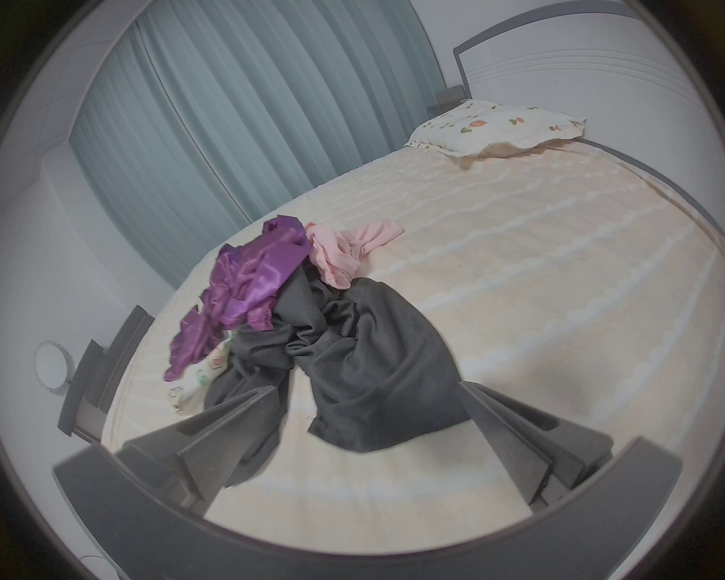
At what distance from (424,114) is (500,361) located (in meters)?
1.576

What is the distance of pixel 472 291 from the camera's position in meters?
0.187

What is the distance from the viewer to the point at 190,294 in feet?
2.301

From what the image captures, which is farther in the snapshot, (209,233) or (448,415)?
(209,233)

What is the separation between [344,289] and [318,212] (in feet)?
1.520

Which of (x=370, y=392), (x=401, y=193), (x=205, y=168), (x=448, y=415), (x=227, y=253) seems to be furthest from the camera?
(x=205, y=168)

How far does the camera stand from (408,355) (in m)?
0.155

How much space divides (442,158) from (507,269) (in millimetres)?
494

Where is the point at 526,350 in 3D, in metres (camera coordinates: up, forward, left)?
(-0.049, 0.126, -0.134)

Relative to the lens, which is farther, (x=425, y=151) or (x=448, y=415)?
(x=425, y=151)

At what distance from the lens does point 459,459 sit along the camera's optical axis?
99mm

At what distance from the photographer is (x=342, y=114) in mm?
982

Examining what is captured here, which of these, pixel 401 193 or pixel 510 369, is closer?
pixel 510 369

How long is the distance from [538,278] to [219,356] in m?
0.368

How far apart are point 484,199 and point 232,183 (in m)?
1.652

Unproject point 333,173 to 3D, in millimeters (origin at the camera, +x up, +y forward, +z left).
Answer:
(823, 1243, 195)

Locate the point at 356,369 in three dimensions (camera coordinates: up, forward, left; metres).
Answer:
(-0.068, 0.162, 0.005)

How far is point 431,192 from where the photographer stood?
1.241 feet

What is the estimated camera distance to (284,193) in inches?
51.68

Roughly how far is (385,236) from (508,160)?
394mm

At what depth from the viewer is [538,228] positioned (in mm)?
197

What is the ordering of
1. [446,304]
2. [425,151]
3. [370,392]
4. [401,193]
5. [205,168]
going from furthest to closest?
[205,168] → [425,151] → [401,193] → [446,304] → [370,392]

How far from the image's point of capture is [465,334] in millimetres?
161
